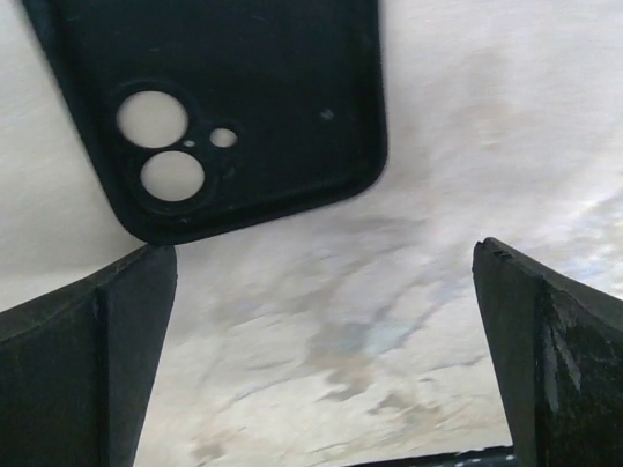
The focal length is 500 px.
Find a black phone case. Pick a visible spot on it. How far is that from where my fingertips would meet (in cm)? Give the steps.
Where the fingertips would meet: at (325, 249), depth ≈ 15.0 cm
Black phone case: at (207, 7), depth ≈ 11.9 cm
Forward = object depth - fingertip depth = 11.9 - 15.0 = -3.1 cm
Right of the fingertips ≈ -2.8 cm
Down from the fingertips ≈ -6.0 cm
Total distance = √(forward² + right² + down²) = √((-3.1)² + (-2.8)² + (-6.0)²) = 7.3 cm
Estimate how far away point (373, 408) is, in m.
0.224
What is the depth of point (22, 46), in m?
0.113
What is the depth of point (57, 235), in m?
0.140
